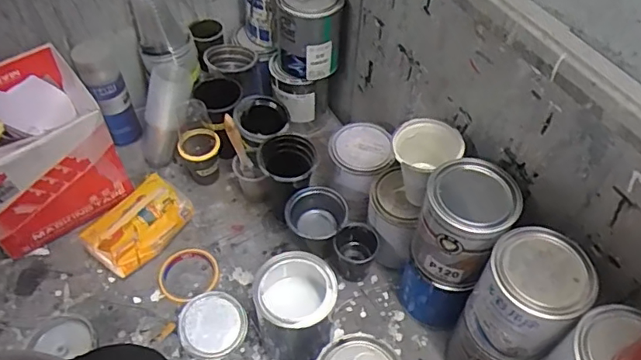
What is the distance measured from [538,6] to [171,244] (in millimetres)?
657

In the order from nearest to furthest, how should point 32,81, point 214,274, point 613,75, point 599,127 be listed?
point 613,75
point 599,127
point 214,274
point 32,81

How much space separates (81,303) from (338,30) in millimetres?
608

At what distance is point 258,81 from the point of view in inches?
38.33

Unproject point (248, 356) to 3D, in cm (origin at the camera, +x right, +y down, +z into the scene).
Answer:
(-10.5, 25.7, 77.3)

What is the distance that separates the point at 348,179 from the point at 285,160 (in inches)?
4.20

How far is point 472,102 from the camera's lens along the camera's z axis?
2.235ft

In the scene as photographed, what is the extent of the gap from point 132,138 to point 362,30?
50.1 cm

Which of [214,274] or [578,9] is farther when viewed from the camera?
[214,274]

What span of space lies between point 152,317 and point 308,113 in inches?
17.76

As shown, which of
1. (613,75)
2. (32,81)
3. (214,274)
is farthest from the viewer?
(32,81)

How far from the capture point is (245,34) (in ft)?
3.325

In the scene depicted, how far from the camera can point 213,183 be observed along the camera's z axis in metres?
0.964

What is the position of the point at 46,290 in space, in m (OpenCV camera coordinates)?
(-0.435, 0.175, 0.841)

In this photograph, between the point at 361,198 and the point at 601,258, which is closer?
the point at 601,258

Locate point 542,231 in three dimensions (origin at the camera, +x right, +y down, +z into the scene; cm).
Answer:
(24.8, 5.8, 59.5)

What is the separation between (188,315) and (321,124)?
44.9 cm

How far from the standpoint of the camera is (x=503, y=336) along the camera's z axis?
59.7 centimetres

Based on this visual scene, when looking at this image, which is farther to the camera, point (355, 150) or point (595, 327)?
point (355, 150)

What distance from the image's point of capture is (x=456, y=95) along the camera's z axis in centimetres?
70.1

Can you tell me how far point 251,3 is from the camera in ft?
3.099

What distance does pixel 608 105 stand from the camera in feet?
1.482

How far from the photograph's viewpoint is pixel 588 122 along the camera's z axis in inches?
20.69
